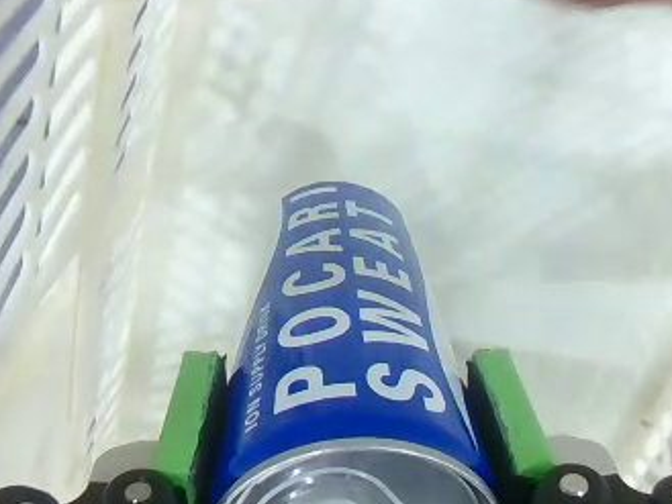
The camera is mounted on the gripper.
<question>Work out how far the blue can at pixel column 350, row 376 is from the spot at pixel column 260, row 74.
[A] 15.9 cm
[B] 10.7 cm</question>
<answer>A</answer>
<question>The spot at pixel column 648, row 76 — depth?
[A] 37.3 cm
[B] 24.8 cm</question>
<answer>B</answer>
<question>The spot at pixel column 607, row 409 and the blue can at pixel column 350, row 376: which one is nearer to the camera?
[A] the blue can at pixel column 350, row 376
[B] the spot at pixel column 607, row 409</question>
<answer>A</answer>
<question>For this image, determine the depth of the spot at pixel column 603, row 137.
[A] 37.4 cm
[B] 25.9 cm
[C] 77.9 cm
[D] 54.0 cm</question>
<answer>B</answer>
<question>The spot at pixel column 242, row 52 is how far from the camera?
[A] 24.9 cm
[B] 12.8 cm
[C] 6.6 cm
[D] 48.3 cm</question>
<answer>A</answer>
